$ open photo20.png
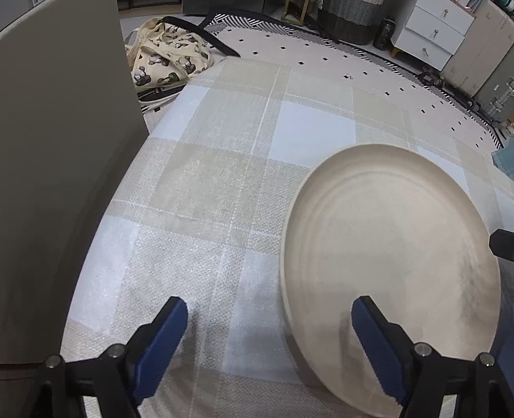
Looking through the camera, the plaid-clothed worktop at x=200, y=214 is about 160 mm away.
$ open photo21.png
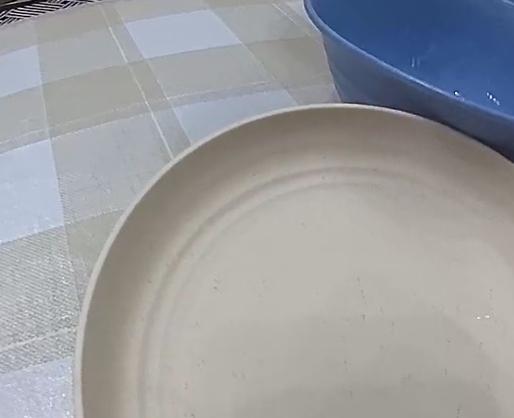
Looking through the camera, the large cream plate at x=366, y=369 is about 151 mm away.
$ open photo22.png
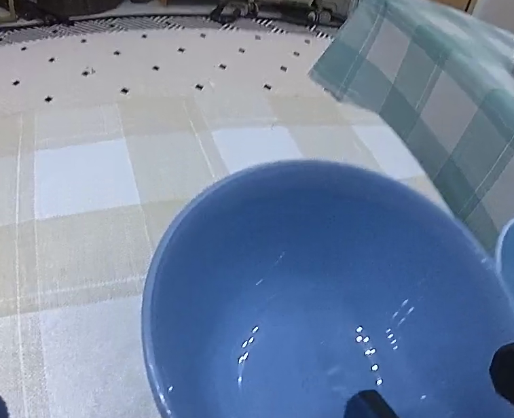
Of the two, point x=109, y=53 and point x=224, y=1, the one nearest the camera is point x=109, y=53.
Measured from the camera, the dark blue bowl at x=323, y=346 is 217 mm away.
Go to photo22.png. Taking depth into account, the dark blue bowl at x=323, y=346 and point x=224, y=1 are 1568 mm apart.
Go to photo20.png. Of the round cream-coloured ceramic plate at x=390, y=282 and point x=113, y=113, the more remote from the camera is point x=113, y=113.
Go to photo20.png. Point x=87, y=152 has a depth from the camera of 271 mm.
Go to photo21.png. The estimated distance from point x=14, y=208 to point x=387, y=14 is 248 mm.
